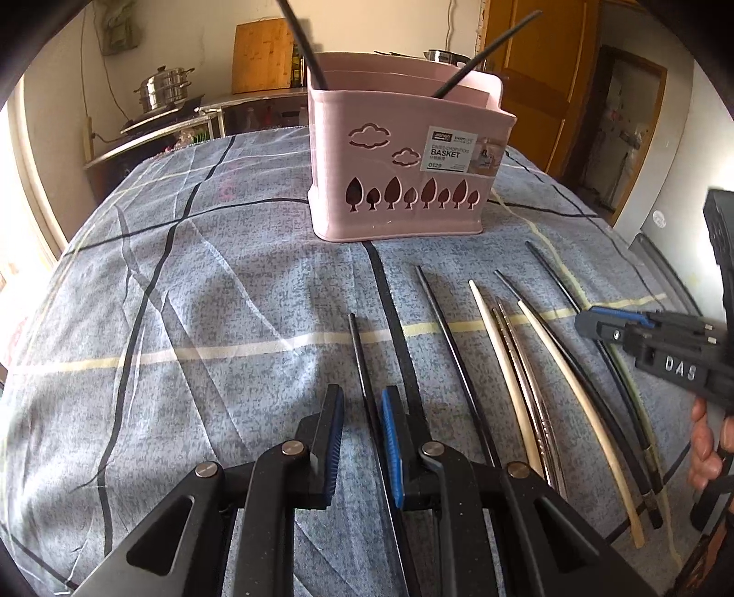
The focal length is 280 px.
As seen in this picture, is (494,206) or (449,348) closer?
(449,348)

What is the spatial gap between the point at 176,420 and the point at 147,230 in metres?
0.20

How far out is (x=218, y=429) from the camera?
110 millimetres

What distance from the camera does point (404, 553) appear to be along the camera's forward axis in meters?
0.08

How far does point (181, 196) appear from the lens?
241 mm

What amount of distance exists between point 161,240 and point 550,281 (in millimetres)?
327

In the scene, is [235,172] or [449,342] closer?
[449,342]

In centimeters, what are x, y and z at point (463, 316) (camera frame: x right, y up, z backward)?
(5.9, 0.3, -16.2)

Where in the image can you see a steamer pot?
[165, 87]

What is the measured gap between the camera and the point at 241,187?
0.25m

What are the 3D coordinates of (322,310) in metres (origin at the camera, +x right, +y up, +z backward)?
(-0.023, 0.006, -0.156)

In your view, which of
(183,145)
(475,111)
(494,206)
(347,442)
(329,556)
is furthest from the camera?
(183,145)

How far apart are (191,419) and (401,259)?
0.518 feet

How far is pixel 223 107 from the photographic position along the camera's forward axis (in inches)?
30.13

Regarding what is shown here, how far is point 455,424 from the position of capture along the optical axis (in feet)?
0.40

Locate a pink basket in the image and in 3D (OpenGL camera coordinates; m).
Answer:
(404, 137), at (0.026, 0.116, -0.149)

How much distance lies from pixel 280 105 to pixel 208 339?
1.45 meters

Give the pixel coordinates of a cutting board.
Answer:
[264, 55]

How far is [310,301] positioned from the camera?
15.8 centimetres

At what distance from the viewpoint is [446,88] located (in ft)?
0.41
